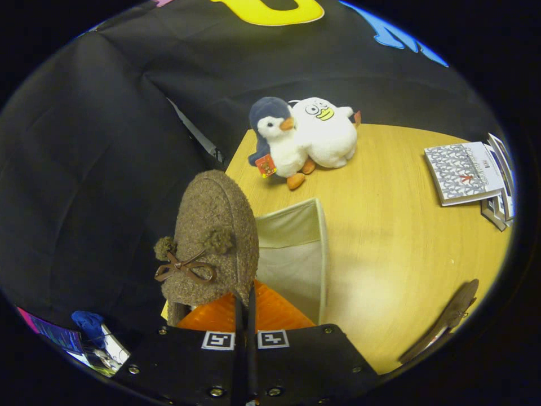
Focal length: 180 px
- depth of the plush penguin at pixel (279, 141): 0.38 metres
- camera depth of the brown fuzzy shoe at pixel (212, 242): 0.11 metres
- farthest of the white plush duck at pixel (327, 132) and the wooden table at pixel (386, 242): The white plush duck
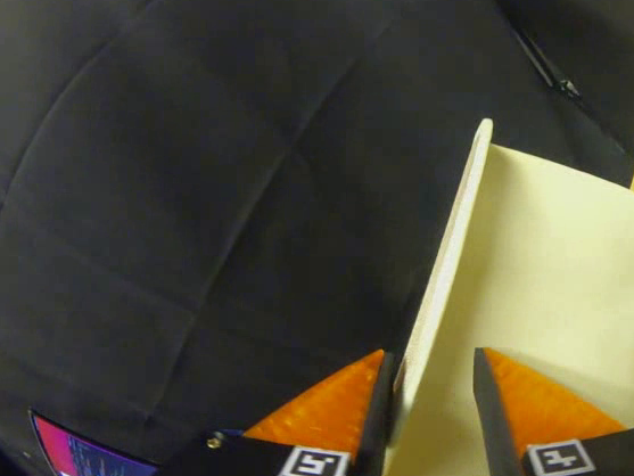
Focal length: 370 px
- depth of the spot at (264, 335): 0.62 metres
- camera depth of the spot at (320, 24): 0.52 metres
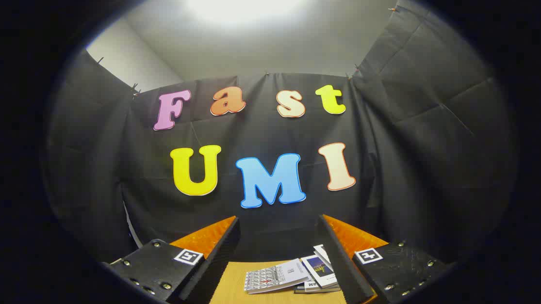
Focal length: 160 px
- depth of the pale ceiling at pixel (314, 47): 1.57 metres
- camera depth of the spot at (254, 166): 0.83 metres
